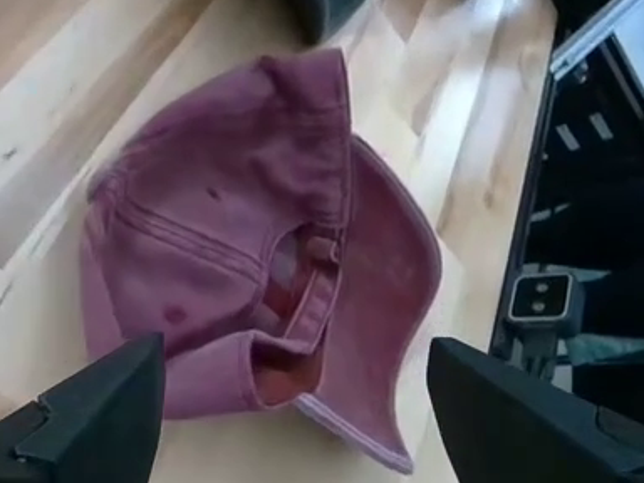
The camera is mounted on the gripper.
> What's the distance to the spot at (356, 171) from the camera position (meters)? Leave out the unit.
0.284
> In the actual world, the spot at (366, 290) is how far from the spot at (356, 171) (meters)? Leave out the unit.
0.069
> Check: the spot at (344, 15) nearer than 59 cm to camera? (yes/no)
yes
